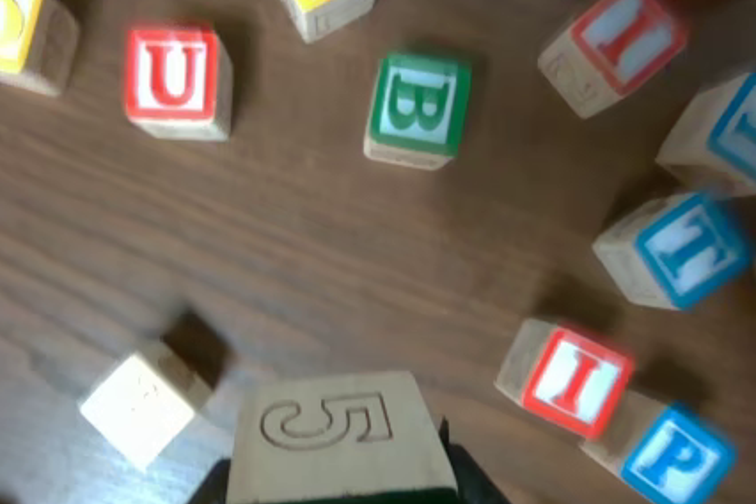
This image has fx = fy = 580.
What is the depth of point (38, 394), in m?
0.23
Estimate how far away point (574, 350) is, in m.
0.19
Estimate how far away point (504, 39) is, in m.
0.22
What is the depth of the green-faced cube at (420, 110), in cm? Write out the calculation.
Real span: about 3.0 cm
Edge pixels: (373, 102), (464, 119)
Span in pixels = sqrt((464 - 373)^2 + (119 - 102)^2) = 93 px
Distance from the camera = focal length * real span / span in pixels = 580 * 3.0 / 93 = 18.7 cm
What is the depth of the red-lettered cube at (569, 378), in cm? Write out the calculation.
Real span: about 4.0 cm
Edge pixels: (510, 349), (616, 402)
Span in pixels = sqrt((616 - 510)^2 + (402 - 349)^2) = 119 px
Distance from the camera = focal length * real span / span in pixels = 580 * 4.0 / 119 = 19.5 cm
